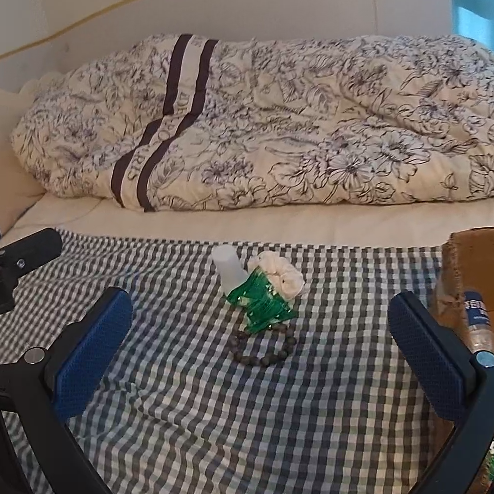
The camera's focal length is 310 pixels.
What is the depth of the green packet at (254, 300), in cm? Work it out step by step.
Real span ~ 7.0 cm
Opposite edges: (241, 284), (273, 324)
Span in pixels = sqrt((273 - 241)**2 + (324 - 284)**2) = 51 px
Distance from the camera = focal length * real span / span in pixels = 310 * 7.0 / 51 = 42.5 cm
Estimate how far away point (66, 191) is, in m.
0.81
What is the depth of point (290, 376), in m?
0.33
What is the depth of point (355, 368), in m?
0.32
